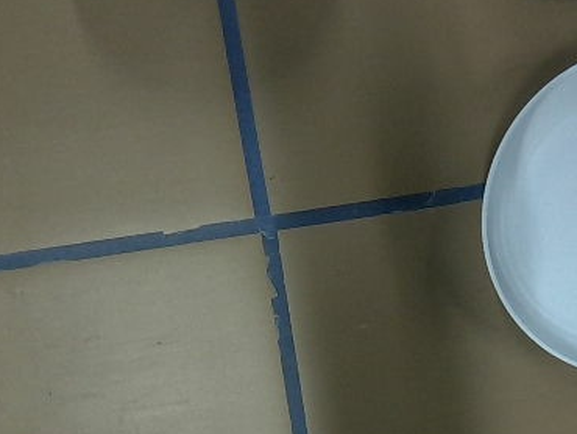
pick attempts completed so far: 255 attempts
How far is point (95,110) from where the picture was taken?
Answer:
About 44.8cm.
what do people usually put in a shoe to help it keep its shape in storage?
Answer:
a shoe tree or crumpled paper
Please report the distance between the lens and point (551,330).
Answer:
About 43.7cm.
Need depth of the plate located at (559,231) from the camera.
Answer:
About 44.7cm.
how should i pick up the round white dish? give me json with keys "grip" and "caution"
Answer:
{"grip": "pinch the rim gently from the side", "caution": "keep it level and don't squeeze hard"}
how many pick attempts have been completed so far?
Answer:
255 attempts have been completed so far.
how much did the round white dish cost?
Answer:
i can't tell what the dish cost just from a photo.
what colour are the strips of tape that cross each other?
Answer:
dark blue
